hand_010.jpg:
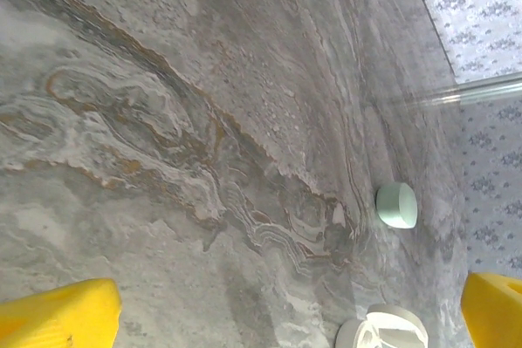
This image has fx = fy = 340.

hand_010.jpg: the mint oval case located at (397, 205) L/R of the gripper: right
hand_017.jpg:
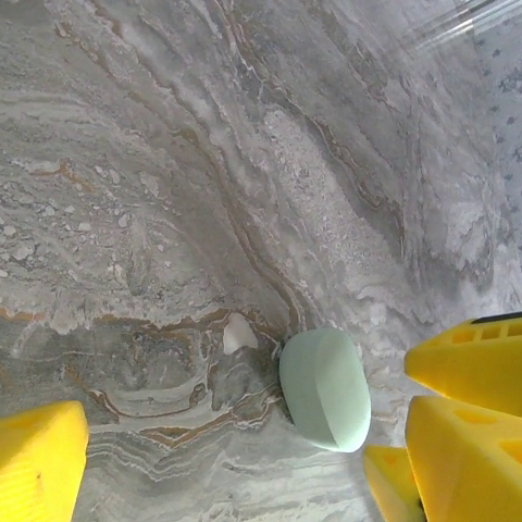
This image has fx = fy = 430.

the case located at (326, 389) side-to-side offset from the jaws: 0.038 meters right
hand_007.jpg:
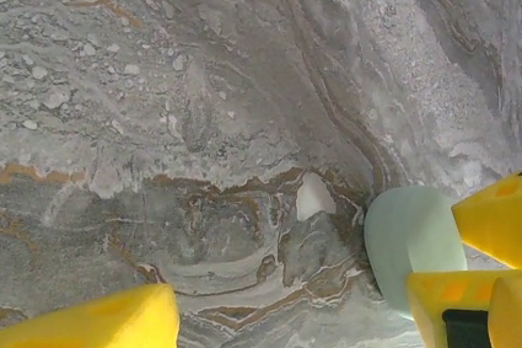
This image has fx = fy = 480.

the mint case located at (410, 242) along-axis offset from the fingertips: 0.086 meters
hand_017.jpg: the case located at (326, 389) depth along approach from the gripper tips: 0.082 meters
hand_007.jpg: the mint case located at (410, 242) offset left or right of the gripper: 0.033 meters right
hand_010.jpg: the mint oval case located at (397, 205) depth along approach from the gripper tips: 0.201 meters
